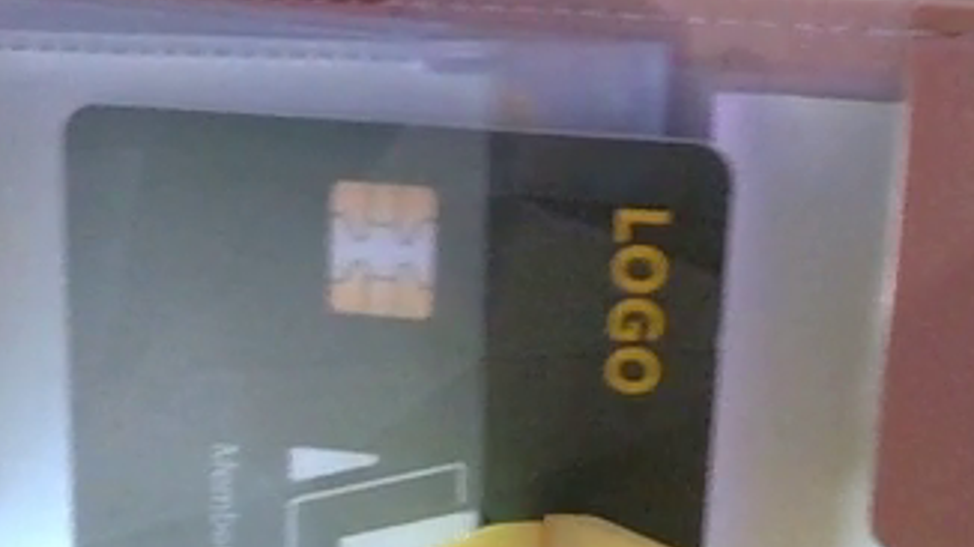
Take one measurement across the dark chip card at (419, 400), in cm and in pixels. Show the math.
True size ≈ 5.6 cm
Opposite edges: (72, 408), (708, 395)
Size in the image = sqrt((708 - 72)^2 + (408 - 395)^2) = 636 px
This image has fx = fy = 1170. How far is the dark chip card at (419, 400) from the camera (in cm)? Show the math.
Depth = focal length * true size / size in the image = 1170 * 5.6 / 636 = 10.3 cm
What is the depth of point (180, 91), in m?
0.098
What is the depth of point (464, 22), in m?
0.102
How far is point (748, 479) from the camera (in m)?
0.095
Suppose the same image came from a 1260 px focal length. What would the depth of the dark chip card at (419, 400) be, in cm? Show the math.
Depth = focal length * true size / size in the image = 1260 * 5.6 / 636 = 11.1 cm
